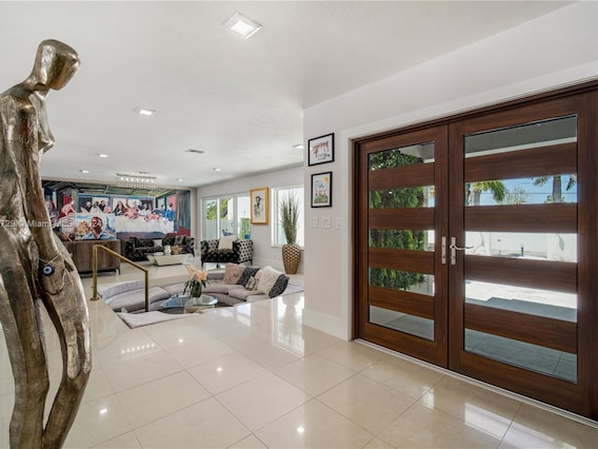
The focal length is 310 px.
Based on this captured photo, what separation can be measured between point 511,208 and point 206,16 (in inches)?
93.9

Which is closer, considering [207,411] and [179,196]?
[207,411]

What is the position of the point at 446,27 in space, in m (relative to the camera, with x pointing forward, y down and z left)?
(2.04, -1.32, -1.00)

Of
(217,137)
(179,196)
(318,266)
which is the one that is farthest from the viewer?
(179,196)

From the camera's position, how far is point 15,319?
36.2 inches

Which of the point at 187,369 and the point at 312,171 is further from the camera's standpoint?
the point at 312,171

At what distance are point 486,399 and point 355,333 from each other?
1281 mm

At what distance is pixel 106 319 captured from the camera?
12.0 ft

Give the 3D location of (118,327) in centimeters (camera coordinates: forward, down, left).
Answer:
(340, 113, 198)

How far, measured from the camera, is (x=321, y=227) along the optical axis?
333 cm

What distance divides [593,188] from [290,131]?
11.4 feet

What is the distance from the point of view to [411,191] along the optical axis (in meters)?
2.67

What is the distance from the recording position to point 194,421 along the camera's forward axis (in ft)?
6.08

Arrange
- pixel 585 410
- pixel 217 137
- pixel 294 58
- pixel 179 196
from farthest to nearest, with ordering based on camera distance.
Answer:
pixel 179 196, pixel 217 137, pixel 294 58, pixel 585 410

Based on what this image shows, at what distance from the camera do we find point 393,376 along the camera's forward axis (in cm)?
237

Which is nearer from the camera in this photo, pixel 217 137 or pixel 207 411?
pixel 207 411

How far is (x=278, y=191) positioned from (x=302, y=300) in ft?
13.8

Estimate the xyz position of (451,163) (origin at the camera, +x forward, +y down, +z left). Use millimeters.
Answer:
(2400, -479, -1206)

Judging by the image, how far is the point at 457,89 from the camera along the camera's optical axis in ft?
7.58

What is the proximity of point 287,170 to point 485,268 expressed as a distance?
6009 millimetres

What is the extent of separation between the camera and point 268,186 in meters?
8.32

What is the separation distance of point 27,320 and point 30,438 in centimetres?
38

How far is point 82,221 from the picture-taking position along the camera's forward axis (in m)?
9.23
